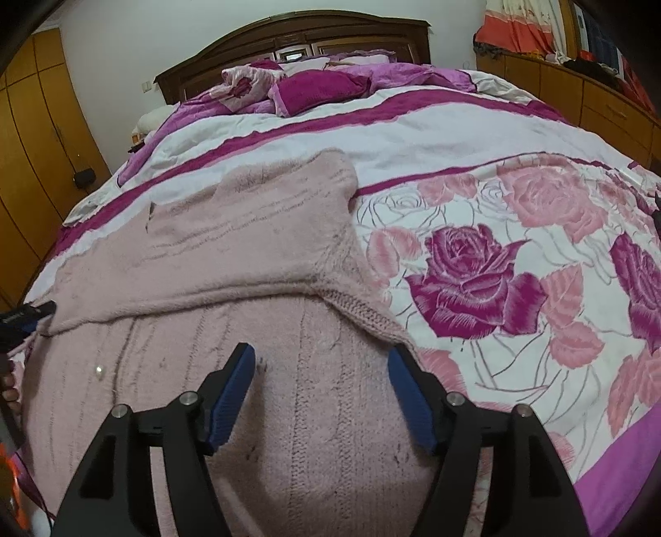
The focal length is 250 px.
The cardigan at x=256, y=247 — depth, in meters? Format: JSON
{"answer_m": 0.186}

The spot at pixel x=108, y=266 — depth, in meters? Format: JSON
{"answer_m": 0.245}

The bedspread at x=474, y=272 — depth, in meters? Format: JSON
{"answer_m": 0.136}

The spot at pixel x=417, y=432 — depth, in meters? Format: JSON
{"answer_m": 0.074}

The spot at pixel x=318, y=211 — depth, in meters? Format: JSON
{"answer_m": 0.193}

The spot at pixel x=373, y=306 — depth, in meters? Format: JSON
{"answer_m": 0.128}

